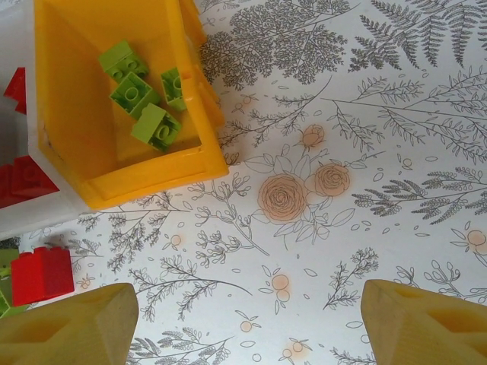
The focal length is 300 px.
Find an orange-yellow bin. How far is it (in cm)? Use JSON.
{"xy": [65, 26], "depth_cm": 25.4}
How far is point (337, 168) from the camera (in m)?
0.23
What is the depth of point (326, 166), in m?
0.24
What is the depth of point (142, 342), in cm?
24.3
